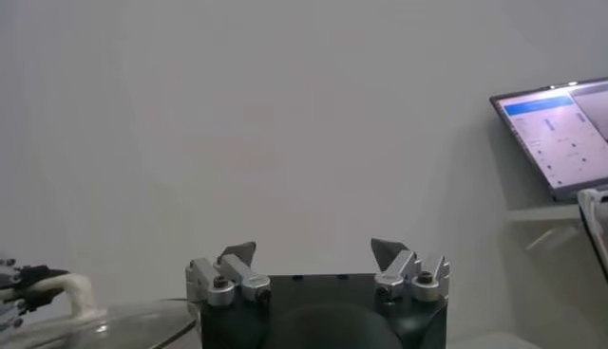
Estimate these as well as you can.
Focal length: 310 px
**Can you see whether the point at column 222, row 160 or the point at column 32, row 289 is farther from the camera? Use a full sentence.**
Of the point at column 222, row 160 and the point at column 32, row 289, the one farther from the camera is the point at column 222, row 160.

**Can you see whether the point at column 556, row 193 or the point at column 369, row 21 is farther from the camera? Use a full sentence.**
Of the point at column 556, row 193 and the point at column 369, row 21, the one farther from the camera is the point at column 369, row 21.

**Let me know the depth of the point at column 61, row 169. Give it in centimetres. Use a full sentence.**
The scene depth at the point at column 61, row 169 is 62cm.

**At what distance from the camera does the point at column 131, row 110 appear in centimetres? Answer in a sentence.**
The camera's distance to the point at column 131, row 110 comes out to 65cm.

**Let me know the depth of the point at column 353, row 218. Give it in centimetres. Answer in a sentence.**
The camera's distance to the point at column 353, row 218 comes out to 68cm.

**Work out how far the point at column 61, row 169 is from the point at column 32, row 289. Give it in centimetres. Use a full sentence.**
The estimated distance from the point at column 32, row 289 to the point at column 61, row 169 is 45cm.

